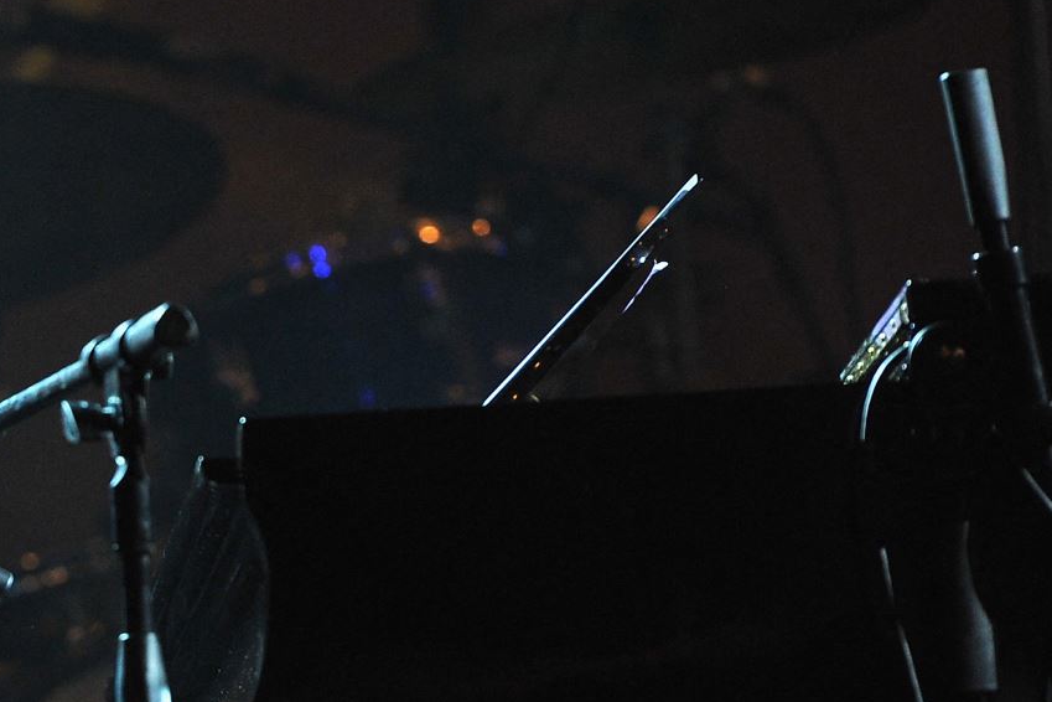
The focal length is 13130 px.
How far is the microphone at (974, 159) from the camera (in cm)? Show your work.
Opposite edges: (962, 71), (995, 226)
Physical size parallel to the image plane: about 10.0 cm
Size in pixels = sqrt((995 - 962)^2 + (226 - 71)^2) = 158 px
Distance from the camera = focal length * physical size / size in pixels = 13130 * 10.0 / 158 = 831.0 cm
